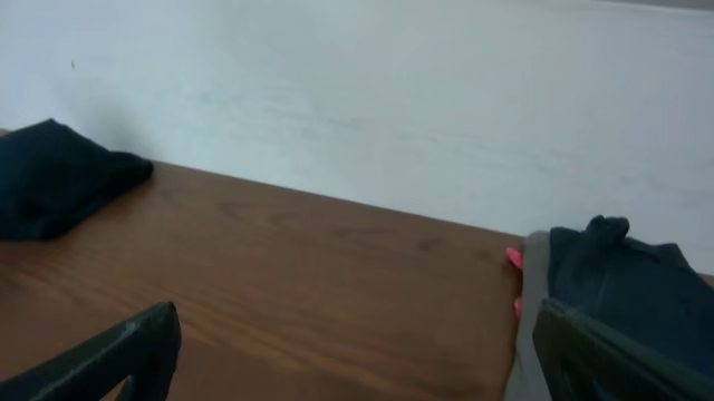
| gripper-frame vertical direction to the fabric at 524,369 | down |
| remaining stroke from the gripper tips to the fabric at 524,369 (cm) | 17.7 |
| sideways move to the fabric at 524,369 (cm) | right 16.5 |
